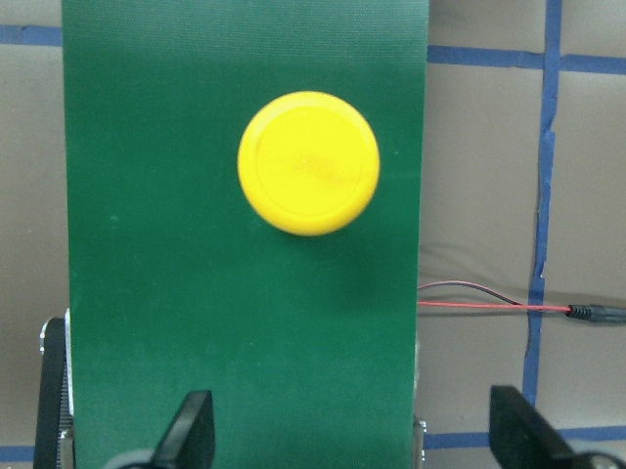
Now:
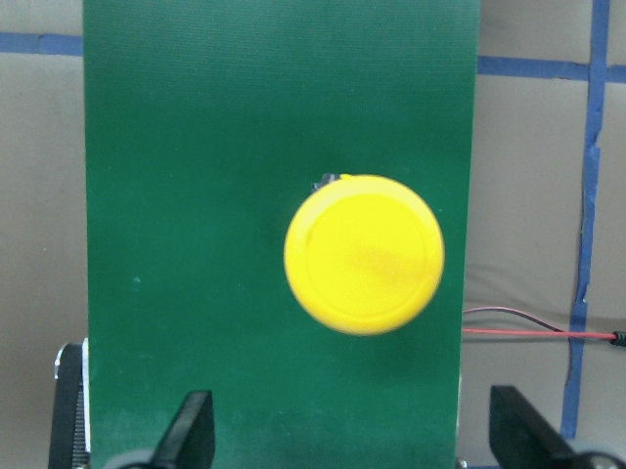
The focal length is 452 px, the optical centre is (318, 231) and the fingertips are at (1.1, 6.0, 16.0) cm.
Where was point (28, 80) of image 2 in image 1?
[12, 69]
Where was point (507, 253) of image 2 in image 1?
[466, 231]
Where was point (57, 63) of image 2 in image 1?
[39, 54]
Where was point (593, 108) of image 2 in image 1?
[547, 95]
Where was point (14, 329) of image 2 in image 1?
[0, 306]
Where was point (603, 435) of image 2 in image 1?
[562, 403]
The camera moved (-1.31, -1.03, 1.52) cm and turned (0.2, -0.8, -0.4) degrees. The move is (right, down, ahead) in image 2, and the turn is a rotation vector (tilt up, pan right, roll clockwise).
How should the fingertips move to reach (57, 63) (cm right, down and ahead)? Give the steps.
Match in image 1: (39, 54)
Lens distortion: small
Without the rotation = (39, 54) rotated by (-0.2, 0.8, 0.4) degrees = (49, 55)
Parallax in x = 49 - 57 = -8 px, too small to triangulate
Estimated depth ≈ 23.3 cm
Right of the camera = (x - centre x) × depth / focal length = (57 - 318) × 23.3 / 452 = -13.5 cm
Down from the camera = (y - centre y) × depth / focal length = (63 - 231) × 23.3 / 452 = -8.7 cm
From the fingertips = (right, down, depth) - fingertips = (-13.5, -8.7, 23.3) - (1.1, 6.0, 16.0) = (-14.6, -14.7, 7.3) cm
Between the fingers? no
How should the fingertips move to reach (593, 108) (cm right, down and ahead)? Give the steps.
Match in image 1: (547, 95)
Lens distortion: small
Without the rotation = (547, 95) rotated by (-0.2, 0.8, 0.4) degrees = (556, 97)
Parallax in x = 556 - 593 = -37 px
Pixels from centre = 556 - 318 = 238 px
Depth = (focal length × move right - pixels from centre × move ahead) / parallax = (452 × (-1.31) - 238 × 1.52) / (-37) = (-592.12 - 361.76) / (-37) = -953.88 / (-37) = 25.8 cm
Right of the camera = (x - centre x) × depth / focal length = (593 - 318) × 25.8 / 452 = 15.7 cm
Down from the camera = (y - centre y) × depth / focal length = (108 - 231) × 25.8 / 452 = -7.0 cm
From the fingertips = (right, down, depth) - fingertips = (15.7, -7.0, 25.8) - (1.1, 6.0, 16.0) = (14.6, -13.0, 9.8) cm
Between the fingers? no
